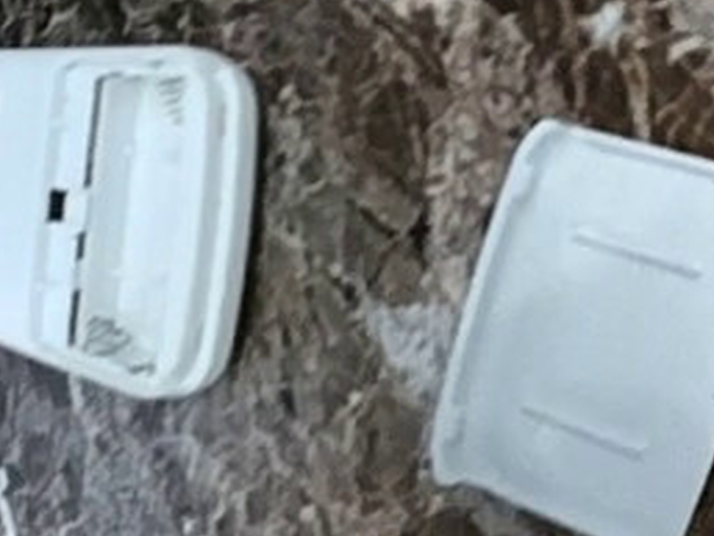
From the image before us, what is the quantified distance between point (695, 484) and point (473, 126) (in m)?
0.057

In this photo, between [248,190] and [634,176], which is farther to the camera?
[248,190]

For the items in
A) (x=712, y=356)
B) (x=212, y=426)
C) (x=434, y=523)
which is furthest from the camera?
(x=212, y=426)

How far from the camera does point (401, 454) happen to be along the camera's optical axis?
0.451 feet

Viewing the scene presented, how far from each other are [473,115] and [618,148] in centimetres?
2.2

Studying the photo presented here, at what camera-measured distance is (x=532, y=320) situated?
12.3 cm

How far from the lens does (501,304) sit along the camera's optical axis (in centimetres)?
12.6

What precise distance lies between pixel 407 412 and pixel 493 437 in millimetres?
15

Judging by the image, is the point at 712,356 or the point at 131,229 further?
the point at 131,229

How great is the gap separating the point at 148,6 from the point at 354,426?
8.3 centimetres

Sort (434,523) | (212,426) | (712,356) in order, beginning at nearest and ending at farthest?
1. (712,356)
2. (434,523)
3. (212,426)

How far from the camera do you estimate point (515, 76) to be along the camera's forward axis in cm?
12.7

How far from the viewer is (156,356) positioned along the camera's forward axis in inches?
5.64

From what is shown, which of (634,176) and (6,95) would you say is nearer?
(634,176)

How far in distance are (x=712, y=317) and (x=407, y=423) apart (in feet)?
0.152

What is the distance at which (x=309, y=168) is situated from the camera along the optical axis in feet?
0.479

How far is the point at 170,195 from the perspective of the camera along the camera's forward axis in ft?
0.463

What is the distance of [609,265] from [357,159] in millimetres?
43

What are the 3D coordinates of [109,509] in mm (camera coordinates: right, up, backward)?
(-44, -46, -170)

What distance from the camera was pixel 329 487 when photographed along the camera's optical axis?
0.472 ft

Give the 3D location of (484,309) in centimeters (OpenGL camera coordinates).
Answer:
(1.7, -0.6, -12.7)

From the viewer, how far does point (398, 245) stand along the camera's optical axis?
13.7cm

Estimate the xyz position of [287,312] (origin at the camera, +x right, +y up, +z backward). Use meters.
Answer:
(-0.011, -0.007, -0.148)
